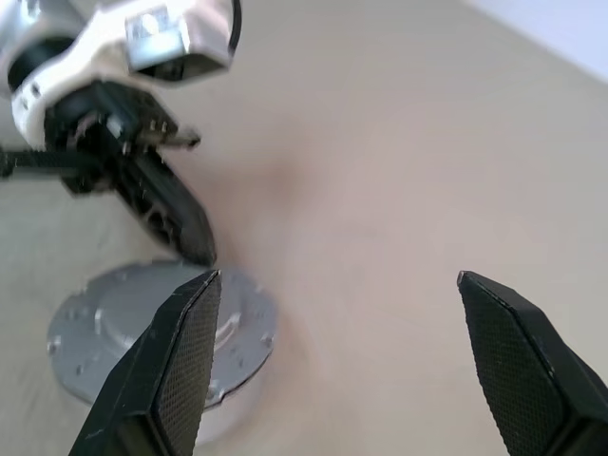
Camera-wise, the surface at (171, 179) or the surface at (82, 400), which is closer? surface at (82, 400)
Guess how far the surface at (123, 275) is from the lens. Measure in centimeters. 16.3
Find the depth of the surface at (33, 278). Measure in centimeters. 20.3
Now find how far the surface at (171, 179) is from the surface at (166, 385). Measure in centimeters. 14.0
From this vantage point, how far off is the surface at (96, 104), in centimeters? 16.9
